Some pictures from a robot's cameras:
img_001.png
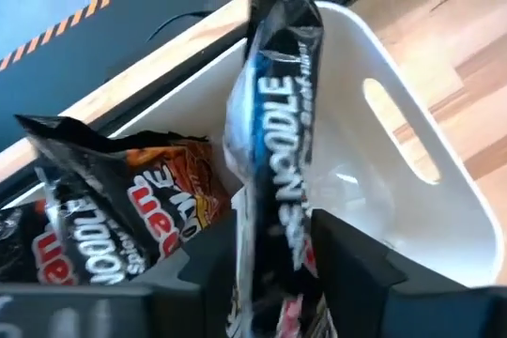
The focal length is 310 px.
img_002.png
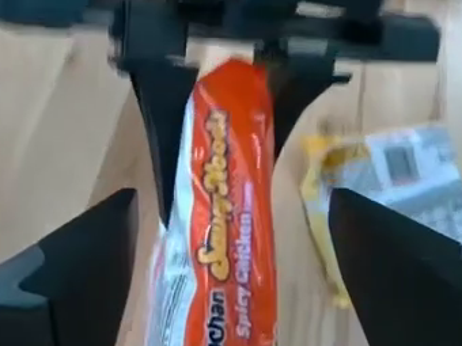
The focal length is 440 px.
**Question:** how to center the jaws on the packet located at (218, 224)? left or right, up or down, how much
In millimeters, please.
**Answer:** Left: 5mm and down: 19mm

